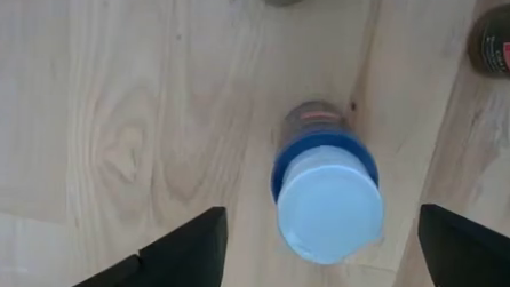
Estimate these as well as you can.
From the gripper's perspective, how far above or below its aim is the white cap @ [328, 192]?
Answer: Up: 18 mm.
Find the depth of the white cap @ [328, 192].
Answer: 84 mm.
